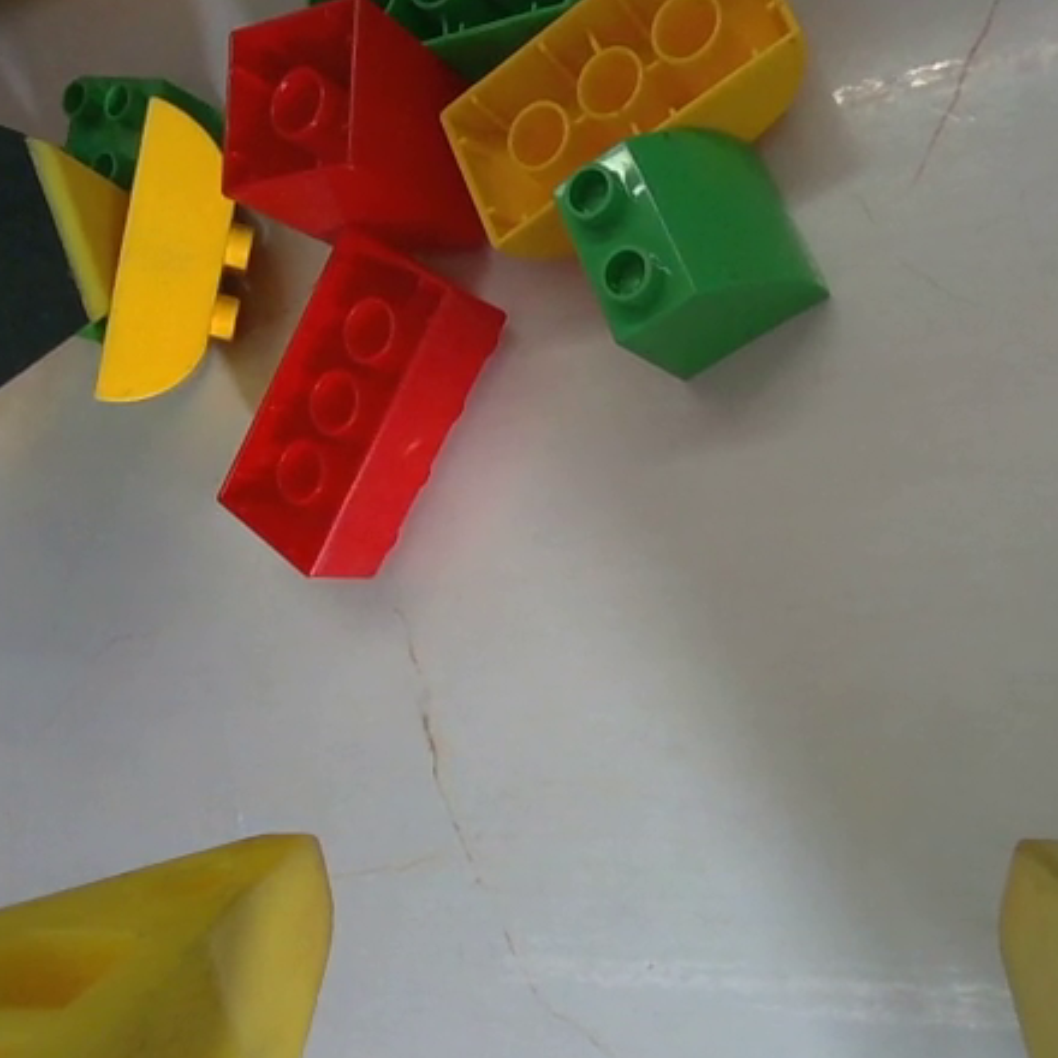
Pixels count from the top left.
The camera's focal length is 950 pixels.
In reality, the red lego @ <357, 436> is 3.7 centimetres wide.
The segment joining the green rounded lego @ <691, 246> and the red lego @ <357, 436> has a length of 7.8 centimetres.
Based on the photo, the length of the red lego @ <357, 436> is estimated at 6.4 centimetres.
